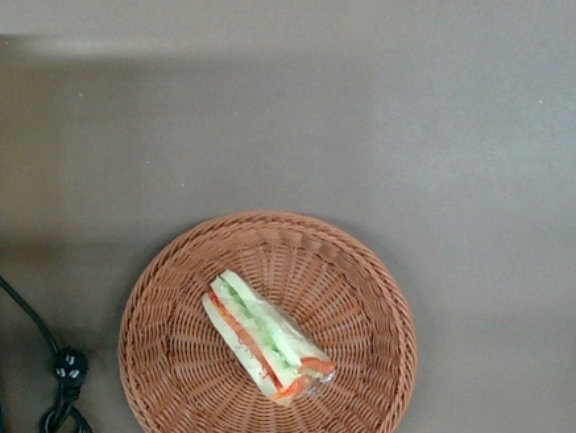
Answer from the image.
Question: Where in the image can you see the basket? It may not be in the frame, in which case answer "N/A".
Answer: (186,429)

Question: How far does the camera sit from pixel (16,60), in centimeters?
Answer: I'd say 52.8 centimeters.

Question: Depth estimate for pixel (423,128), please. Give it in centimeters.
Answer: It's 52.9 centimeters away.

